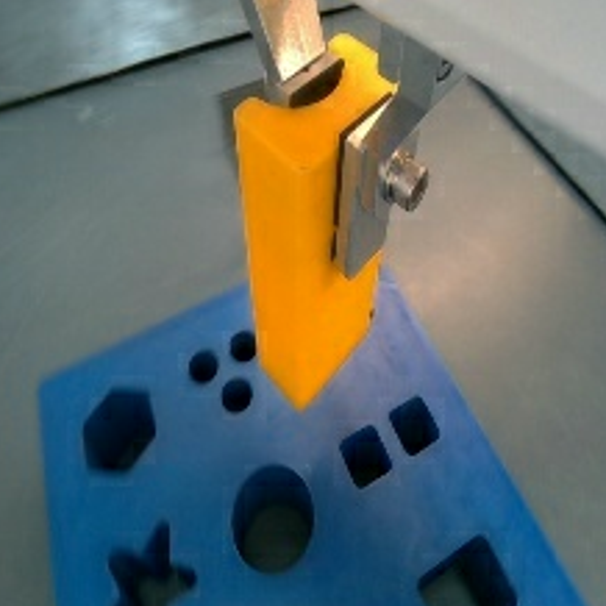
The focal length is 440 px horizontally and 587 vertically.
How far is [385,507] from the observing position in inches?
8.94

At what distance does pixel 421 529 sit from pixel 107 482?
0.551 ft

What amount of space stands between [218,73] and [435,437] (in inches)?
16.06

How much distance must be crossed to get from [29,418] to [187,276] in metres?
0.14

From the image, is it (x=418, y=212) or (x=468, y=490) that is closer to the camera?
(x=468, y=490)

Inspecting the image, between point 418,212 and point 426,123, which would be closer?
point 418,212

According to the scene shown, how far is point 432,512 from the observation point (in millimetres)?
226

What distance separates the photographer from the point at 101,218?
40.0 centimetres

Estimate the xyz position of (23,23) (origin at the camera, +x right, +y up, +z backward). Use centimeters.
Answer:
(-34.0, 25.5, -52.9)

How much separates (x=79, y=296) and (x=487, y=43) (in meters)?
0.36

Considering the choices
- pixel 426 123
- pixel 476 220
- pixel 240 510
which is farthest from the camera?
pixel 426 123

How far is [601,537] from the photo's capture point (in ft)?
0.88

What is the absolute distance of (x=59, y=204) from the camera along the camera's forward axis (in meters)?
0.41

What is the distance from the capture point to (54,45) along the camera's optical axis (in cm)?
51.3

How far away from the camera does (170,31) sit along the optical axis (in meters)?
0.52

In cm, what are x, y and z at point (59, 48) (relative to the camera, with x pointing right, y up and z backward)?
(-28.7, 22.6, -51.3)

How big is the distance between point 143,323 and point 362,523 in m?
0.21

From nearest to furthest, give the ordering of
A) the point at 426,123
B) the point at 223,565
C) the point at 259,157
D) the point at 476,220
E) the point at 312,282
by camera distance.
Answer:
the point at 259,157 < the point at 312,282 < the point at 223,565 < the point at 476,220 < the point at 426,123

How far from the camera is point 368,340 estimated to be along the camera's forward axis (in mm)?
276

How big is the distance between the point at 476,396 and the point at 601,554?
0.10 meters

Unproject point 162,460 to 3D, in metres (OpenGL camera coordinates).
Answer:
(-0.078, -0.065, -0.240)

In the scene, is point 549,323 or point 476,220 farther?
point 476,220

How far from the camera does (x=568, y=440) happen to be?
297 millimetres
